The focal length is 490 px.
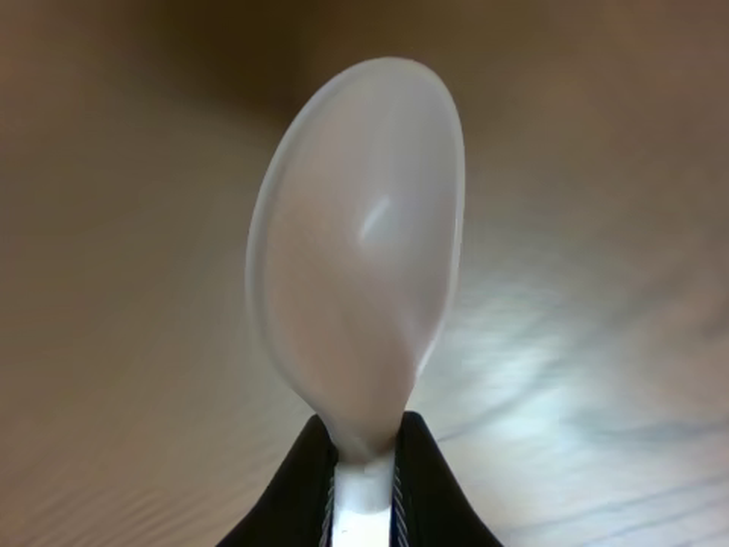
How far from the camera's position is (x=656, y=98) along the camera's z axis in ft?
0.439

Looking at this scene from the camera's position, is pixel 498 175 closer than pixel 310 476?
No

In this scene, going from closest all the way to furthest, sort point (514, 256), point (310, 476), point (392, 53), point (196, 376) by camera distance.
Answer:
point (310, 476), point (392, 53), point (514, 256), point (196, 376)

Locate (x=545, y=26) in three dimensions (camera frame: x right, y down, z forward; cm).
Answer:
(4.8, -6.5, 12.8)

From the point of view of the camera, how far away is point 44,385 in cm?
17.7

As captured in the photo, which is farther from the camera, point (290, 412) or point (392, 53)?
point (290, 412)

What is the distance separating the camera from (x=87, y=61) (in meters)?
0.135

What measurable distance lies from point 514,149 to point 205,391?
0.429 ft

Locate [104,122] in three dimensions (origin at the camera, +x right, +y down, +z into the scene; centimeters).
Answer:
(-7.6, -4.4, 14.1)

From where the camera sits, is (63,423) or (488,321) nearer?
(488,321)

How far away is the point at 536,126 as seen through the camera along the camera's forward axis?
138 millimetres

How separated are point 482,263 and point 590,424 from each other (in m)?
0.075

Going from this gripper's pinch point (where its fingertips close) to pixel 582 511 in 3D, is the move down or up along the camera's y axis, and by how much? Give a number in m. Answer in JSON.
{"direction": "down", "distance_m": 0.058}

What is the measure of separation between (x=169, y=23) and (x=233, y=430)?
135 millimetres

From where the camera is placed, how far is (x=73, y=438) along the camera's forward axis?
186mm

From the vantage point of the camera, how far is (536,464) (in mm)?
183

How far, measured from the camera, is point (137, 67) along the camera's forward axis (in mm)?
135

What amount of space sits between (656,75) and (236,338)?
14.8 centimetres

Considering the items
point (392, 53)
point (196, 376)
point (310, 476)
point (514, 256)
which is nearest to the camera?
point (310, 476)

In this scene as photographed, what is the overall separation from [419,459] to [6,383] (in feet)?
0.567

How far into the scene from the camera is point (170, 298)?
0.162 metres

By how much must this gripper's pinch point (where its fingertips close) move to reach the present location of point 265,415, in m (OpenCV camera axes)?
(-0.035, 0.017, 0.084)

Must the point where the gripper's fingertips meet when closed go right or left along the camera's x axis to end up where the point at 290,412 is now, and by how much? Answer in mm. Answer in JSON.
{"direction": "left", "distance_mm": 26}

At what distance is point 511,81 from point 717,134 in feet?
0.198

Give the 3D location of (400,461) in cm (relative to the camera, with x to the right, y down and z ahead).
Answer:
(0.6, 2.9, 7.7)

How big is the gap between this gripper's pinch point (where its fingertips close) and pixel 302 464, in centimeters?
2.2

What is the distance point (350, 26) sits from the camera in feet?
0.426
